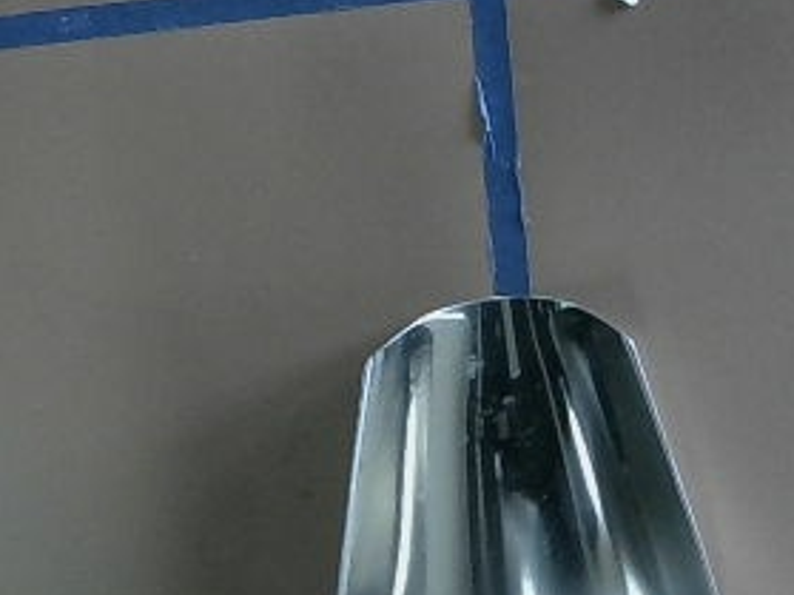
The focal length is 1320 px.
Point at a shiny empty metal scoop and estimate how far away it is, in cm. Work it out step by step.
Pixel: (533, 579)
Endpoints: (340, 566), (707, 566)
Size in pixels = 707 - 340 = 367 px
Actual size: about 9.1 cm
Distance = focal length * actual size / size in pixels = 1320 * 9.1 / 367 = 32.7 cm
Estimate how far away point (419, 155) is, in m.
0.367
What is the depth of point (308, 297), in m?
0.368
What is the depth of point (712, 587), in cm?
32.5
